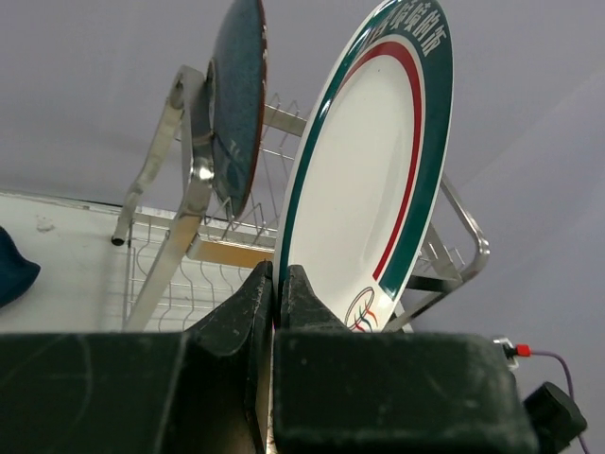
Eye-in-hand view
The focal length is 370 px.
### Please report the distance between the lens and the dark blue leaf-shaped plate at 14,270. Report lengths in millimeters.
Roughly 534 mm from the viewpoint.

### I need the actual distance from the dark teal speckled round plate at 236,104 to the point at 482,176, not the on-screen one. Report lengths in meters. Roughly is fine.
Roughly 0.81 m.

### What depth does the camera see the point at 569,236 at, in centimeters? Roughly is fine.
I'd say 75 cm.

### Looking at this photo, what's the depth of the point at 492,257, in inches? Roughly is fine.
Roughly 34 in.

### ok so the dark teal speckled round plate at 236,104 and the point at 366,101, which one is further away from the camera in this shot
The dark teal speckled round plate at 236,104 is the farther one.

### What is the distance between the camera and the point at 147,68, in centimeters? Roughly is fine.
That's 55 cm.

